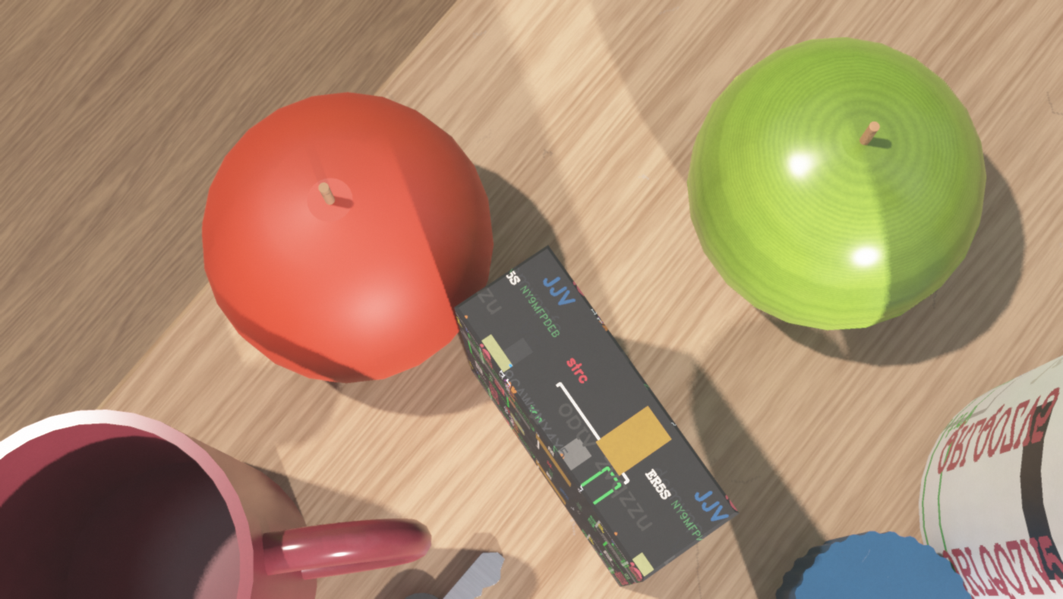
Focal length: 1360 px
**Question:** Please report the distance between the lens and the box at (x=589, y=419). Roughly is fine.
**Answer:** 12 inches

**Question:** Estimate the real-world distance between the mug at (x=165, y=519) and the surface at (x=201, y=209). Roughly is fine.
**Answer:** 27 inches

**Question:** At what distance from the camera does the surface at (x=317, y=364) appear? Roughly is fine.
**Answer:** 14 inches

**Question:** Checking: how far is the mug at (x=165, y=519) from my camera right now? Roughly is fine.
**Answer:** 15 inches

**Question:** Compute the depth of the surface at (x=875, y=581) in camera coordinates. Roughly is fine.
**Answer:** 14 inches

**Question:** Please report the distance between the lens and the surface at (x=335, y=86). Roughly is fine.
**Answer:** 42 inches

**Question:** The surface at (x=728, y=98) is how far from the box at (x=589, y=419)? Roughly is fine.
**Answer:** 4 inches

